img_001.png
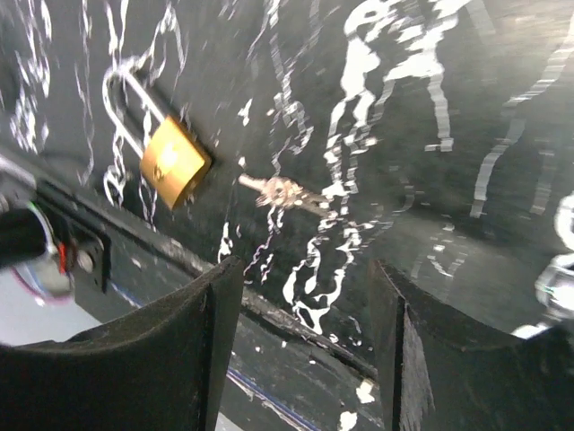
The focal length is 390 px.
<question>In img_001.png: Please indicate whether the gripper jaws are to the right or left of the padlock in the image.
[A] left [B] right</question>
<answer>[B] right</answer>
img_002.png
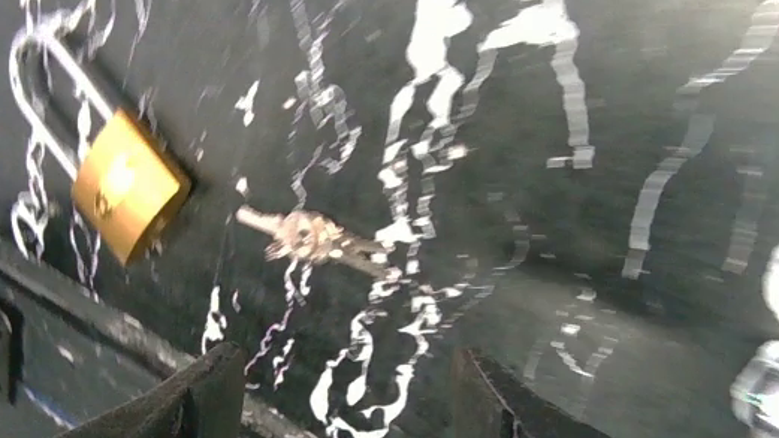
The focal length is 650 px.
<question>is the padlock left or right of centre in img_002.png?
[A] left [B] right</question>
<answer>[A] left</answer>
